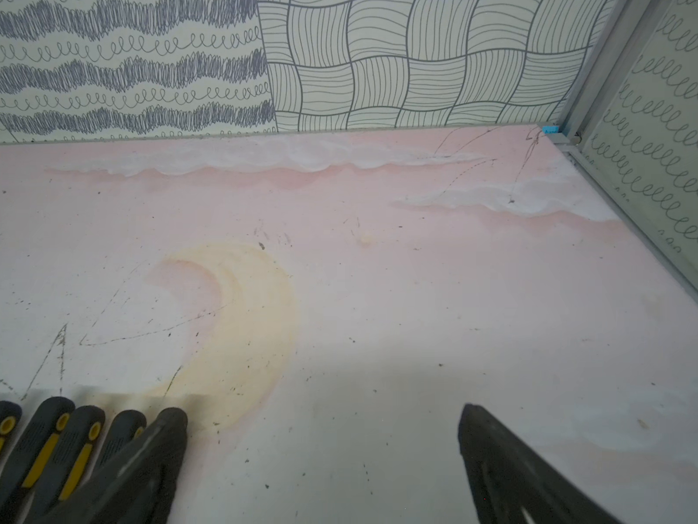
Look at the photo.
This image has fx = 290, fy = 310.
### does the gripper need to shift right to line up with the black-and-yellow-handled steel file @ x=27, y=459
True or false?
false

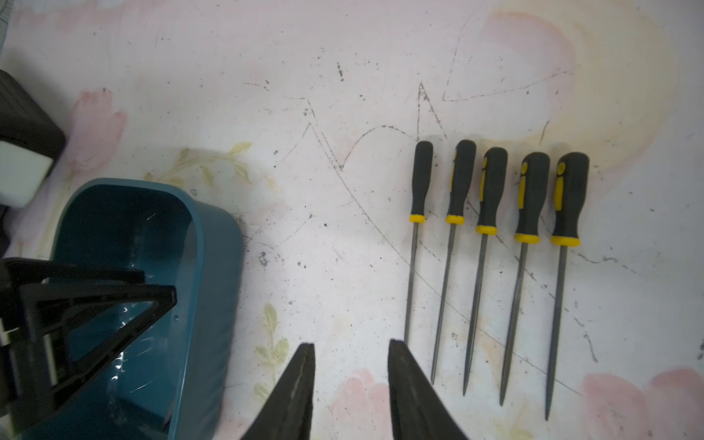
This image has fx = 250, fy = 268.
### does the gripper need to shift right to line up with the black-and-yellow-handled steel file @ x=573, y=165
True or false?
true

